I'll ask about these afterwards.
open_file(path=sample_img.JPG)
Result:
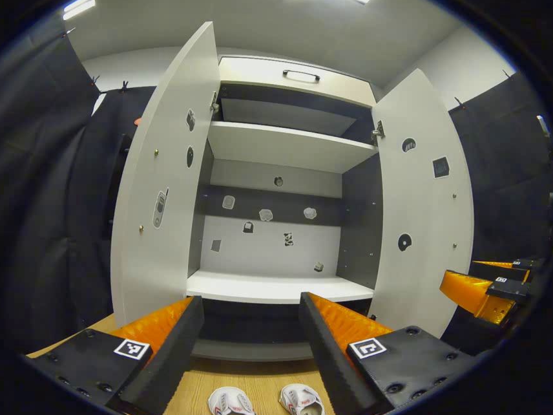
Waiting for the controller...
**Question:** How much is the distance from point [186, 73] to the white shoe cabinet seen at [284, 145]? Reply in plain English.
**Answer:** It's about 391 millimetres.

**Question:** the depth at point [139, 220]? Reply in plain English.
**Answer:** That's 177 millimetres.

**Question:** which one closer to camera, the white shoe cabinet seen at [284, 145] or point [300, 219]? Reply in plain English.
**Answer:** Pretty sure it's the white shoe cabinet seen at [284, 145].

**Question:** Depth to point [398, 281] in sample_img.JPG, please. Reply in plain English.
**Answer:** Roughly 365 millimetres.

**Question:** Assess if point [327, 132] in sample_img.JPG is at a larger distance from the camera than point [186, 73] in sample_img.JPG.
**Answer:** Yes

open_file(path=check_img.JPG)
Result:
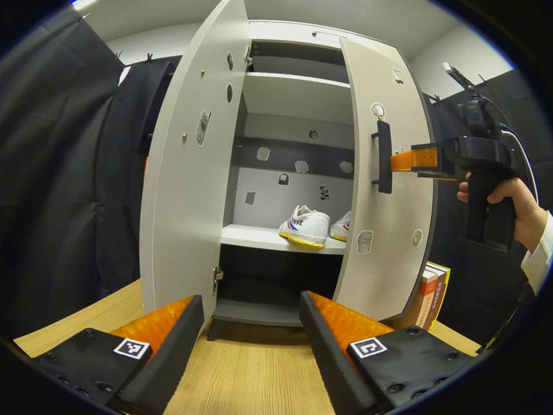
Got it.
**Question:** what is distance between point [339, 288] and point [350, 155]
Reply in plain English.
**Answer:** roughly 549 millimetres

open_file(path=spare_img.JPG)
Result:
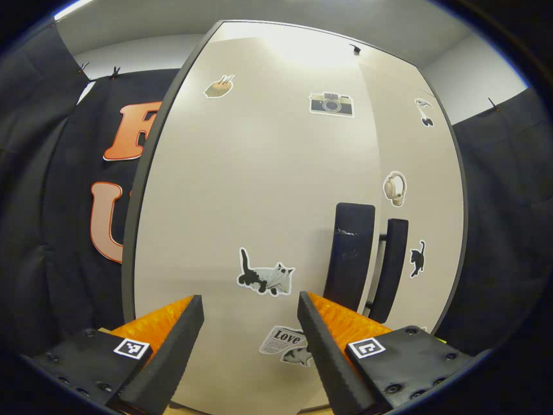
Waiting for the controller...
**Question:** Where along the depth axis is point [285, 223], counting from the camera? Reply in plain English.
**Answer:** Roughly 193 millimetres from the viewpoint.

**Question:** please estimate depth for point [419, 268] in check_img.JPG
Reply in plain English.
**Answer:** It's about 361 millimetres away.

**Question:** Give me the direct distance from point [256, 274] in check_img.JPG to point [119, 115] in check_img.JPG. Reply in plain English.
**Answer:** About 999 millimetres apart.

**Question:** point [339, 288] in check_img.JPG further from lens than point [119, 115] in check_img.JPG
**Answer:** No

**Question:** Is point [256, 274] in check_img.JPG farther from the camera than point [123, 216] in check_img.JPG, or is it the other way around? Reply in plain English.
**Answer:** Point [123, 216] in check_img.JPG is farther.

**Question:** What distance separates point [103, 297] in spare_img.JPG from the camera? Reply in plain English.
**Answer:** I'd say 525 millimetres.

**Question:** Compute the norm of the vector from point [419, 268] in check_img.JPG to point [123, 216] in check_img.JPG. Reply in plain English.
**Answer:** approx 1121 millimetres

